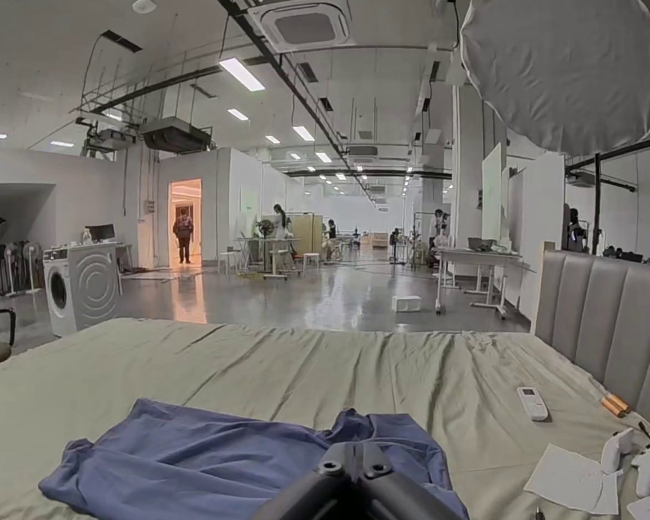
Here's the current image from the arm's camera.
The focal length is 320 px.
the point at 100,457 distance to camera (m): 0.39
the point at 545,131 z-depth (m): 1.05
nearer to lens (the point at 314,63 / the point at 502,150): point at 502,150
